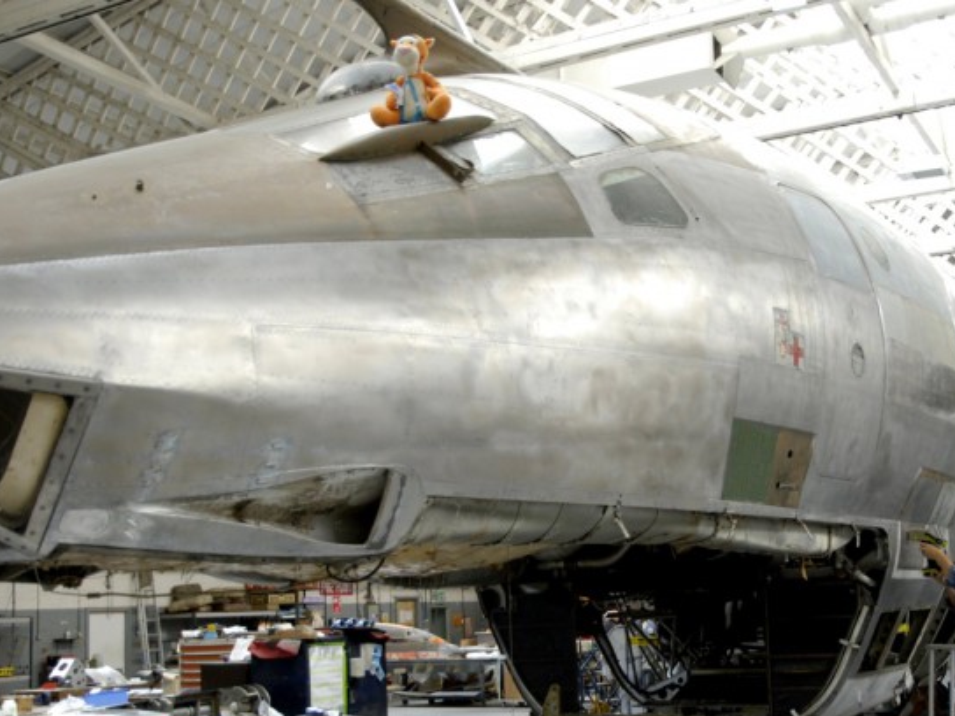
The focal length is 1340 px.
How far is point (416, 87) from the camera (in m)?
4.26
